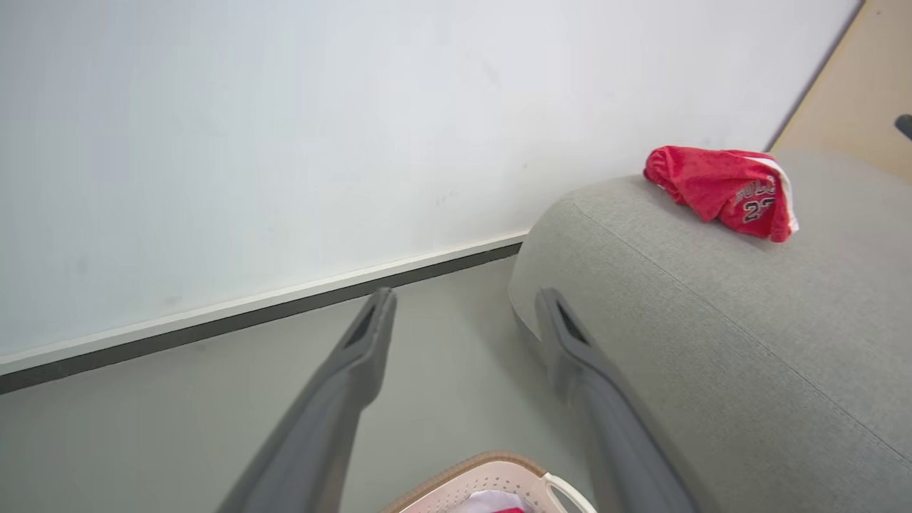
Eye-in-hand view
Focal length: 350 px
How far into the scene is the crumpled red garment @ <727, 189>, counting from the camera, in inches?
16.2 inches

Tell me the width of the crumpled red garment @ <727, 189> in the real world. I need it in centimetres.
8.6 centimetres

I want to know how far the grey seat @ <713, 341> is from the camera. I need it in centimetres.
36.7 centimetres

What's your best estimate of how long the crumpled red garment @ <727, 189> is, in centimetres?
18.6 centimetres

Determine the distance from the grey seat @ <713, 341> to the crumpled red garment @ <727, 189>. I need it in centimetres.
18.7 centimetres

